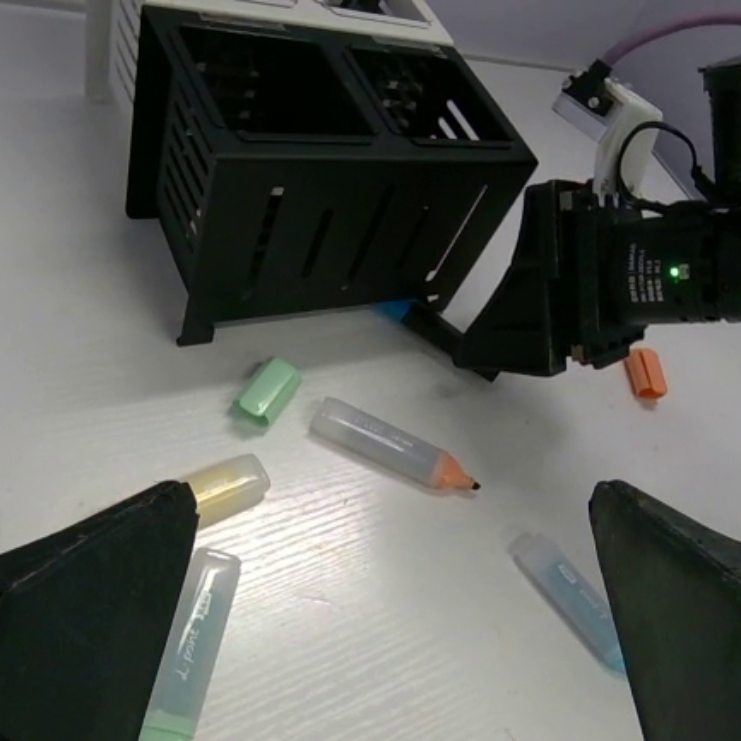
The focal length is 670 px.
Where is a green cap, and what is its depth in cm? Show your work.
Position in the image: (278, 380)
Endpoints: (251, 378), (285, 404)
Apparent size = sqrt((285 - 251)**2 + (404 - 378)**2) = 43 px
Real size ~ 2.3 cm
Distance = focal length * real size / apparent size = 670 * 2.3 / 43 = 35.8 cm
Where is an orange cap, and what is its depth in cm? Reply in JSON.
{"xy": [646, 372], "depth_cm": 50.4}
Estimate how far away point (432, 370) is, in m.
0.434
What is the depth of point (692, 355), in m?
0.565
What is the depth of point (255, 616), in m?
0.306
